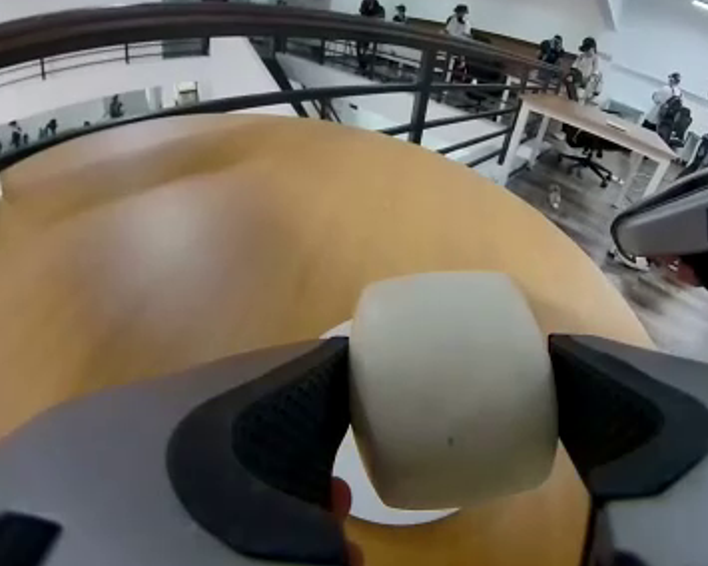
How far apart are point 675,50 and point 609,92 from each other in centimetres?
152.9

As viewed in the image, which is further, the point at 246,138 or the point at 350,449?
the point at 246,138

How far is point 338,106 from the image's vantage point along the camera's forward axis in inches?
201.70

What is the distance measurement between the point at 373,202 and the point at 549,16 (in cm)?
648.9

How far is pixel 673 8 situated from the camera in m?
1.670

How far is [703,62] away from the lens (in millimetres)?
1829

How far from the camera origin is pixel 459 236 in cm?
35.9

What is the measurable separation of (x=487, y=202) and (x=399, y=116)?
4122mm

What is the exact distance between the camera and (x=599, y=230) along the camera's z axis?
1.710m

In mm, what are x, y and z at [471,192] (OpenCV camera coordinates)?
(186, -142, 441)

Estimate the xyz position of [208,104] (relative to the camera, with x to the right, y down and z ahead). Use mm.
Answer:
(-369, -387, 629)

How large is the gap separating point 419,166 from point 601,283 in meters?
0.350

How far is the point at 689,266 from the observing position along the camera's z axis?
0.118 meters

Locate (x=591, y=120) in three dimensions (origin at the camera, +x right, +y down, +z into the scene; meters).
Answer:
(1.311, -0.859, 1.150)

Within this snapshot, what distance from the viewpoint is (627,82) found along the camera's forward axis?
9.950 feet

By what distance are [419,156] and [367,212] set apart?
8.92 inches

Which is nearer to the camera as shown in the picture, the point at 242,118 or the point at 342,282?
the point at 342,282

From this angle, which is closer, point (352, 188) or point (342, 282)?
point (342, 282)

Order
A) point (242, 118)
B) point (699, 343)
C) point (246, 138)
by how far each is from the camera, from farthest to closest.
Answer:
point (699, 343) → point (242, 118) → point (246, 138)

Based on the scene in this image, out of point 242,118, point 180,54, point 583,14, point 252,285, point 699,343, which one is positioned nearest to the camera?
point 252,285

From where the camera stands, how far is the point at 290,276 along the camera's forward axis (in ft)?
0.995

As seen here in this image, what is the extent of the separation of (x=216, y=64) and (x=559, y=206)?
5909 mm

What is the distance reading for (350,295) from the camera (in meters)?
0.290
